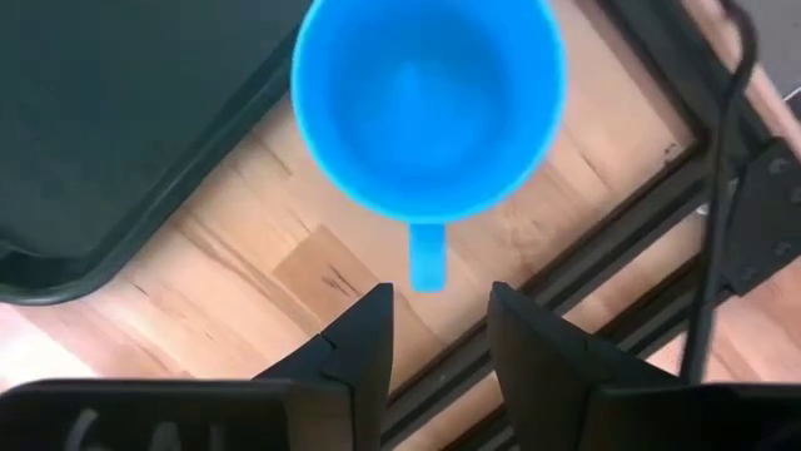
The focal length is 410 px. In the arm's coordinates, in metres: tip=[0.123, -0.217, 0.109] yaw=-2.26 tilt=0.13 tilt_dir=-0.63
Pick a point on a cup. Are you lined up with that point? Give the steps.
Cup: at (428, 105)
Spot straight below the gripper: (422, 212)
Gap right in the image ≈ 0.001 m
Gap up in the image ≈ 0.057 m
Image right, in the arm's axes = (cos(yaw), sin(yaw)) = (cos(-2.26), sin(-2.26)) = (-0.636, -0.772)
Image up, in the arm's axes = (-sin(yaw), cos(yaw)) = (0.772, -0.636)
Move = gap right * image right + gap up * image up = 0.001 * (-0.636, -0.772) + 0.057 * (0.772, -0.636) = (0.043, -0.037) m
New position = tip + move = (0.123, -0.217) + (0.043, -0.037) = (0.166, -0.254) m
Distance to move = sqrt(0.043^2 + (-0.037)^2) = 0.057 m
Lined up (within 0.02 m)? 0.057 >= 0.02, so no
